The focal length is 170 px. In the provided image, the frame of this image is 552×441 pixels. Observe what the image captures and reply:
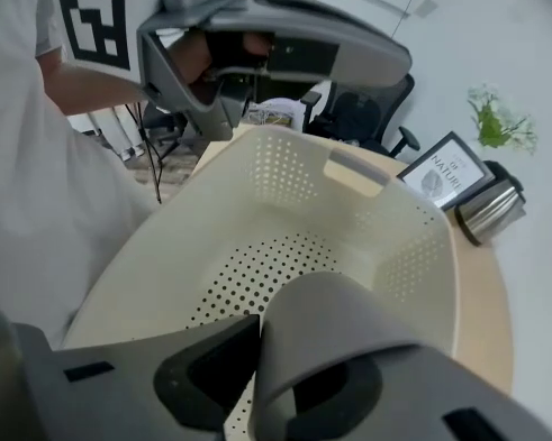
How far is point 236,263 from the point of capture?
23.5 centimetres

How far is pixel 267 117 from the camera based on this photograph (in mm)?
1408

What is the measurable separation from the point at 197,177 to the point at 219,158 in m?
0.029

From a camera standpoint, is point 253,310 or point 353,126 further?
point 353,126

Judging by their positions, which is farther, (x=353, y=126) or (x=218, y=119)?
(x=353, y=126)

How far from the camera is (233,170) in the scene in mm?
176

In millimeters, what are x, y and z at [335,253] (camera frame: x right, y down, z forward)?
(96, 51, 262)

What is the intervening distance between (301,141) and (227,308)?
227 millimetres

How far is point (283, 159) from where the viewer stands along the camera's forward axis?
0.210 metres

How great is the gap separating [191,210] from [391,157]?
1121mm

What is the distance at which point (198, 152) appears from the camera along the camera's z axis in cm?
127.6

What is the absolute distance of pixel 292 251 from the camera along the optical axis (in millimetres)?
256

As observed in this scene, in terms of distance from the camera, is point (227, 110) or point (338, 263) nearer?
point (227, 110)

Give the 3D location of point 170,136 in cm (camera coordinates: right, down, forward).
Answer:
(-89.0, -74.1, 123.7)

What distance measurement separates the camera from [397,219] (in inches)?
7.53

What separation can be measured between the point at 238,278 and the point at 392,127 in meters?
1.314

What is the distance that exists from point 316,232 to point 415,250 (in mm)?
149

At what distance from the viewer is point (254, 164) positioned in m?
0.212

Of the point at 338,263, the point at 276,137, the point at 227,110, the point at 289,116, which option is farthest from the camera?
the point at 289,116

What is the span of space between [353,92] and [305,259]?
105.6cm

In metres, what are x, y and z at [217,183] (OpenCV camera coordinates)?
(-0.057, -0.037, 0.161)

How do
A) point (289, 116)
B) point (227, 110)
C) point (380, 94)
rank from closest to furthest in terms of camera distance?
point (227, 110) < point (380, 94) < point (289, 116)

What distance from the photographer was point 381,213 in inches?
7.82
